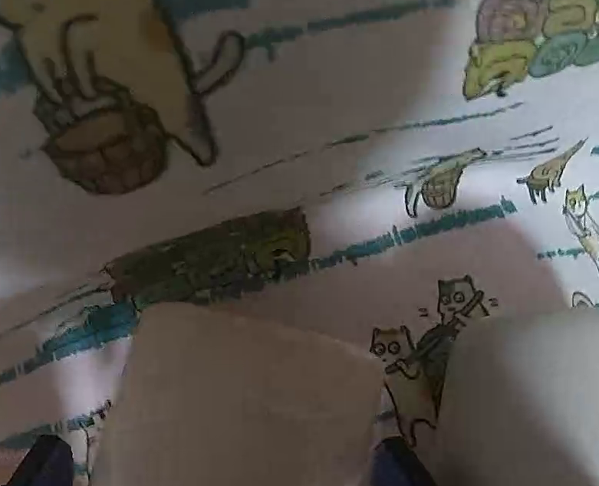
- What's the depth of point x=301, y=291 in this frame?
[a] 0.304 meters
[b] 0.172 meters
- [b] 0.172 meters
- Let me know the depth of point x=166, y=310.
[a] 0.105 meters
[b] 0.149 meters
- [a] 0.105 meters
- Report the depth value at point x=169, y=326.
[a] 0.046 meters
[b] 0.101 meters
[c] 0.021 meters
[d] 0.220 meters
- [b] 0.101 meters
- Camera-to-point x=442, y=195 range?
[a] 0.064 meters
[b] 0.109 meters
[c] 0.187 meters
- [c] 0.187 meters
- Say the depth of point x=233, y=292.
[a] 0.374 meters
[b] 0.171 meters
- [b] 0.171 meters
